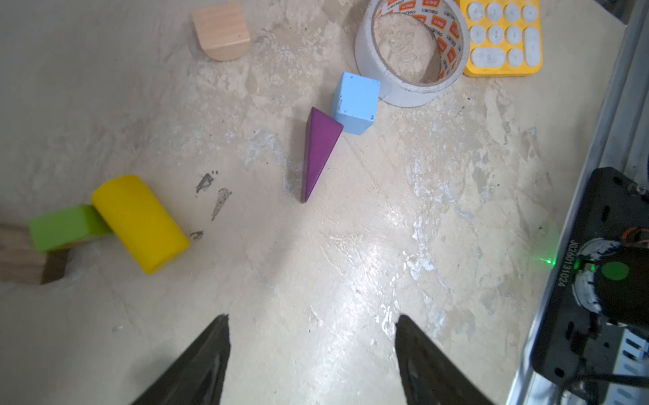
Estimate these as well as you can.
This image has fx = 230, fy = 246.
**Question:** Distance to point (327, 307) exceeds distance to point (410, 374) by how much?
**Answer:** 9.7cm

**Question:** Can you tell how far point (399, 157) is from the camera?
**Answer:** 19.3cm

**Question:** What depth would a depth sensor at the camera report for point (150, 65)?
**Answer:** 16.7cm

**Question:** Estimate how far from the lens point (170, 77) is.
**Answer:** 17.0cm

